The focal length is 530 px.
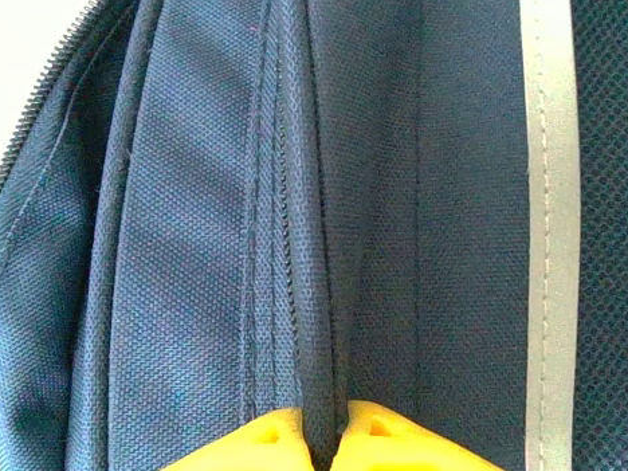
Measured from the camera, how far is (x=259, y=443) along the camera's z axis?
7.7 centimetres

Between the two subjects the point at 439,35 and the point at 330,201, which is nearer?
the point at 330,201

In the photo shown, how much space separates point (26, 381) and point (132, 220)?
43mm

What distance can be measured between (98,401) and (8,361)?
0.073 ft

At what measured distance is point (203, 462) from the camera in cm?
7.1

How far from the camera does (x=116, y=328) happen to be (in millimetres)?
112

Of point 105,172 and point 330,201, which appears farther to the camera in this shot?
point 105,172

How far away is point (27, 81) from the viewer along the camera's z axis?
20.03 inches

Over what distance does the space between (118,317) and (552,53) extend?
0.11 metres

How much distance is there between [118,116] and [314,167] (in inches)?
2.16

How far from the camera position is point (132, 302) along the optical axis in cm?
11.2

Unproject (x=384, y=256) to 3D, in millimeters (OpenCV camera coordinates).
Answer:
(15, 4, 109)

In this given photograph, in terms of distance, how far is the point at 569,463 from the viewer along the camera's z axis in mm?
106

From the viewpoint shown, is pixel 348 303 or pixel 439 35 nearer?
pixel 348 303

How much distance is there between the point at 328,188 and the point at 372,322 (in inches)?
1.27

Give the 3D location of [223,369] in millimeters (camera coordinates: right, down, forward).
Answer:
(-18, 27, 106)

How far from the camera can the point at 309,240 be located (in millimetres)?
85

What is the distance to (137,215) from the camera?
114mm

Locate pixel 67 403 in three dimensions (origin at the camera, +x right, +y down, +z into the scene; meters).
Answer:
(-0.056, 0.038, 0.119)

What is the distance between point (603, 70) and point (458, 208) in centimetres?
4.3

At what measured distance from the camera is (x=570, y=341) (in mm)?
110
